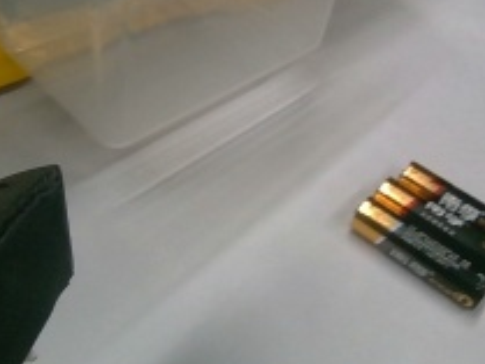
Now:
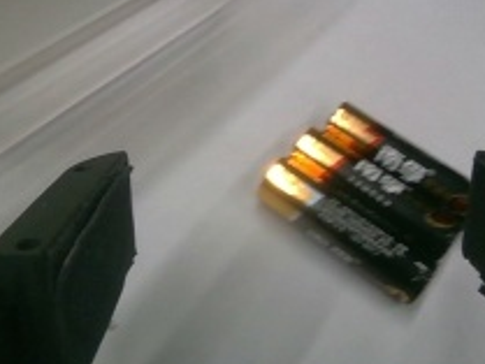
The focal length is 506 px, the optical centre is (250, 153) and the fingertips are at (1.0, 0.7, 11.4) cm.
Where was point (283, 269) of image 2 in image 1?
[372, 279]
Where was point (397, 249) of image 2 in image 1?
[463, 263]
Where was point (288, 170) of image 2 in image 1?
[375, 205]
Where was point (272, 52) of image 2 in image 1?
[351, 125]
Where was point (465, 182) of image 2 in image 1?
out of view
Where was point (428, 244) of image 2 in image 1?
out of view
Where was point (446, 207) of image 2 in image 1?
out of view
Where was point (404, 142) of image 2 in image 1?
[461, 191]
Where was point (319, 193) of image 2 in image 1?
[399, 222]
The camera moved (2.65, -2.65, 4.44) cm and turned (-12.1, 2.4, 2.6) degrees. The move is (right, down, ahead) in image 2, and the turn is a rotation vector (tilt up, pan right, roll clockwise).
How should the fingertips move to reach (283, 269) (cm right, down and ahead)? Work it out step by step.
In image 1: (372, 279)
Lens distortion: small
With the camera's turn undone = (372, 279) rotated by (12.1, -2.4, -2.6) degrees = (350, 164)
Shift in y = 164 − 269 = -105 px
Pixels from centre = 164 − 153 = 11 px
Depth = (focal length × move down − pixels from centre × move ahead) / shift = (506 × (-2.65) − 11 × 4.44) / (-105) = (-1340.9 − 48.84) / (-105) = -1389.74 / (-105) = 13.2 cm
Right of the camera = (x − centre x) × depth / focal length = (283 − 250) × 13.2 / 506 = 0.9 cm
Down from the camera = (y − centre y) × depth / focal length = (269 − 153) × 13.2 / 506 = 3.0 cm
From the fingertips = (right, down, depth) − fingertips = (0.9, 3.0, 13.2) − (1.0, 0.7, 11.4) = (-0.1, 2.3, 1.8) cm
Would closing now pinch that exact spot? no
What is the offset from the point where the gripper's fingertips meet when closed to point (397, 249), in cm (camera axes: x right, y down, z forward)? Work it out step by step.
In image 1: (463, 263)
Lens distortion: small
With the camera's turn undone = (463, 263) rotated by (12.1, -2.4, -2.6) degrees = (437, 145)
Shift in y = 145 − 249 = -104 px
Pixels from centre = 145 − 153 = -8 px
Depth = (focal length × move down − pixels from centre × move ahead) / shift = (506 × (-2.65) − (-8) × 4.44) / (-104) = (-1340.9 − (-35.52)) / (-104) = -1305.38 / (-104) = 12.6 cm
Right of the camera = (x − centre x) × depth / focal length = (397 − 250) × 12.6 / 506 = 3.7 cm
Down from the camera = (y − centre y) × depth / focal length = (249 − 153) × 12.6 / 506 = 2.4 cm
From the fingertips = (right, down, depth) − fingertips = (3.7, 2.4, 12.6) − (1.0, 0.7, 11.4) = (2.7, 1.7, 1.2) cm
Would closing now pinch that exact spot? no
